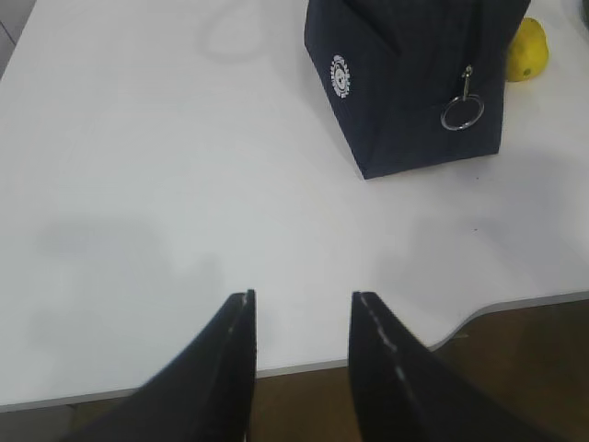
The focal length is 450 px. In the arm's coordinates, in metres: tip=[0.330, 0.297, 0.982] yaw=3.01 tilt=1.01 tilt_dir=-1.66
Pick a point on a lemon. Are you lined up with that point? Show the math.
Lemon: pixel (528, 48)
Spot straight below the gripper: below the picture
Error right in the picture ~ 0.196 m
Error up in the picture ~ 0.314 m
Picture right, in the arm's axes = (cos(yaw), sin(yaw)) = (cos(3.01), sin(3.01)) = (-0.991, 0.131)
Picture up, in the arm's axes = (-sin(yaw), cos(yaw)) = (-0.131, -0.991)
Move = error right * picture right + error up * picture up = 0.196 * (-0.991, 0.131) + 0.314 * (-0.131, -0.991) = (-0.235, -0.285) m
New position = tip + move = (0.330, 0.297) + (-0.235, -0.285) = (0.095, 0.012) m
Distance to move = sqrt((-0.235)**2 + (-0.285)**2) = 0.369 m
Lined up (within 0.02 m)? 0.369 >= 0.02, so no
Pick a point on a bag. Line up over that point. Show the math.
Bag: pixel (411, 69)
Spot straight below the gripper: below the picture
Error right in the picture ~ 0.067 m
Error up in the picture ~ 0.201 m
Picture right, in the arm's axes = (cos(yaw), sin(yaw)) = (cos(3.01), sin(3.01)) = (-0.991, 0.131)
Picture up, in the arm's axes = (-sin(yaw), cos(yaw)) = (-0.131, -0.991)
Move = error right * picture right + error up * picture up = 0.067 * (-0.991, 0.131) + 0.201 * (-0.131, -0.991) = (-0.093, -0.190) m
New position = tip + move = (0.330, 0.297) + (-0.093, -0.190) = (0.237, 0.107) m
Distance to move = sqrt((-0.093)**2 + (-0.190)**2) = 0.212 m
Lined up already (within 0.02 m)? 0.212 >= 0.02, so no
